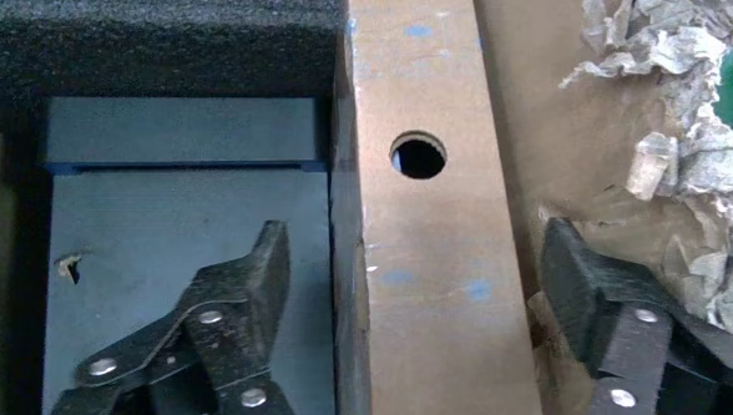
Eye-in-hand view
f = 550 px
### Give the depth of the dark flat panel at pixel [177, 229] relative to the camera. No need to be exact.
Around 12 in

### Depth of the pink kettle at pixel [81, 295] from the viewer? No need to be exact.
I can't see the pink kettle here.

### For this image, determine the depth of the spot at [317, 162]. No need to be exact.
Around 12 in

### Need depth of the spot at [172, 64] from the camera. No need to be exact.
Around 11 in

